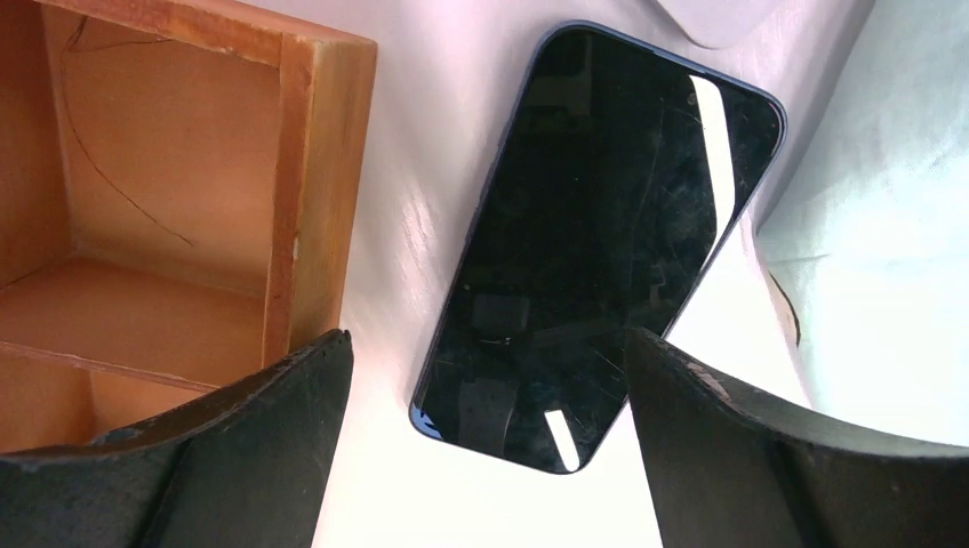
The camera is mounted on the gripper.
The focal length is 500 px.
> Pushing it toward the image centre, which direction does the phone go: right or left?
Left.
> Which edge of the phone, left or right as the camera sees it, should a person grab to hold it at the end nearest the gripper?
Left.
